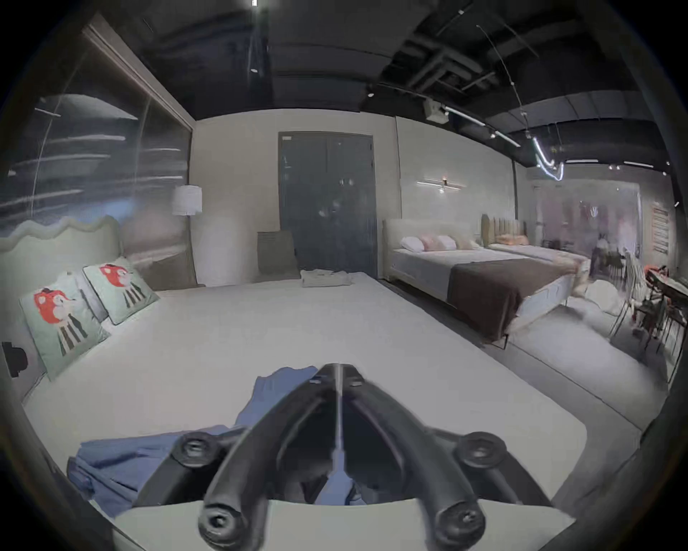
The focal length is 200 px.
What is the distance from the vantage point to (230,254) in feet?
8.604

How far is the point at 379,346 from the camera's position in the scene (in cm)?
56.4

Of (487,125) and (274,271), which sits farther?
(487,125)

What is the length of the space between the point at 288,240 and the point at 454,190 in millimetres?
3180

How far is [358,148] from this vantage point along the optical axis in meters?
2.730

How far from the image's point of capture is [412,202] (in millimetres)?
3116

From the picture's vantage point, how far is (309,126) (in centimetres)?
247.5

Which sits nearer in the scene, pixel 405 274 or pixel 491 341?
pixel 491 341

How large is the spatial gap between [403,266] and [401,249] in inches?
13.63

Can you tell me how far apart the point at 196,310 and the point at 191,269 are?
214.5 centimetres

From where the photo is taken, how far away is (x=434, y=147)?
2977mm

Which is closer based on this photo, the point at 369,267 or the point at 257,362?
the point at 257,362

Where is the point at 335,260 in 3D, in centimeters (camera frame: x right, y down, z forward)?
(-12.1, -24.8, 306.3)

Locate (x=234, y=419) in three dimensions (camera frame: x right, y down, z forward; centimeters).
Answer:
(-21.5, 27.9, 29.9)

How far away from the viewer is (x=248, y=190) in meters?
2.506

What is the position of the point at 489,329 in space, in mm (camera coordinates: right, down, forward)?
(1095, 400, 1252)

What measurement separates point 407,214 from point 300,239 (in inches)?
69.31

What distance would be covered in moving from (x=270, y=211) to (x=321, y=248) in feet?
2.992

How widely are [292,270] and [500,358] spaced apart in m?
1.972

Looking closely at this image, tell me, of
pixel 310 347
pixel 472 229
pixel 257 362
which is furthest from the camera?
pixel 472 229

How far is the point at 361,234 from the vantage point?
3.065m

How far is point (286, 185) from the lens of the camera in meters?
2.633

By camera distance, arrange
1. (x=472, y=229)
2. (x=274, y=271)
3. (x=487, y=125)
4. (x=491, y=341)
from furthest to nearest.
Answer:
1. (x=472, y=229)
2. (x=487, y=125)
3. (x=274, y=271)
4. (x=491, y=341)
